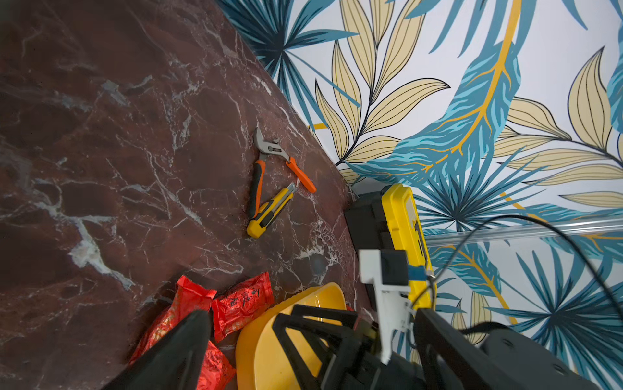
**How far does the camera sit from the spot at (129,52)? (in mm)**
approximately 293 mm

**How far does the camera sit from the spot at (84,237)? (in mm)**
approximately 226 mm

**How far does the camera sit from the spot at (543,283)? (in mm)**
approximately 691 mm

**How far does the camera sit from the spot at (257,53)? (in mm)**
approximately 517 mm

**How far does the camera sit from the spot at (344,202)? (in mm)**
approximately 697 mm

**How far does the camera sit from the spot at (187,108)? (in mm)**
approximately 343 mm

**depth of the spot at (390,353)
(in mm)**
approximately 194 mm

